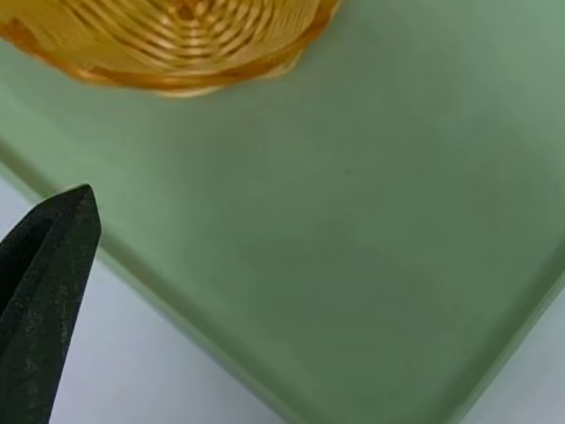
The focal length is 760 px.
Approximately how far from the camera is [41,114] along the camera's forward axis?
26.4cm

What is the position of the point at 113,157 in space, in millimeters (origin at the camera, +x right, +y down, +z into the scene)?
(-56, -18, 257)

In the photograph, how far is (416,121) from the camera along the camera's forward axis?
9.81 inches

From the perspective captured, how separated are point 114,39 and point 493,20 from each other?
0.126 meters

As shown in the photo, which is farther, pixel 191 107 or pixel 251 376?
pixel 191 107

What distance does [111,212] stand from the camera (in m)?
0.253

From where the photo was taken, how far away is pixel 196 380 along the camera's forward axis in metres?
0.238

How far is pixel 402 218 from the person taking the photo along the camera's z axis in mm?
242

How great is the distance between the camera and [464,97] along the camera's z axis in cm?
24.9

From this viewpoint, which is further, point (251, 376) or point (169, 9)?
point (169, 9)

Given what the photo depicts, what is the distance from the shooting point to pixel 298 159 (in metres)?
0.250

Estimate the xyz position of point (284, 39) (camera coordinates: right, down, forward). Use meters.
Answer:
(0.001, -0.052, 0.230)

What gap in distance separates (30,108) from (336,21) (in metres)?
0.109

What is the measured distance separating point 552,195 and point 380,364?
77mm

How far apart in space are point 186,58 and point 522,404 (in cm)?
15.2

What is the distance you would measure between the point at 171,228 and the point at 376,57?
0.293ft

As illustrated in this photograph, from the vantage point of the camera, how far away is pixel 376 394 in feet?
0.755

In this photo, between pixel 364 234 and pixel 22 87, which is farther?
pixel 22 87

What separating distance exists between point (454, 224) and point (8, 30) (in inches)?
5.75

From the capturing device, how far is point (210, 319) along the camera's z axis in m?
0.241

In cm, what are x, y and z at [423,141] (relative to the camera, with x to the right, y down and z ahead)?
(4.6, -2.3, 24.7)
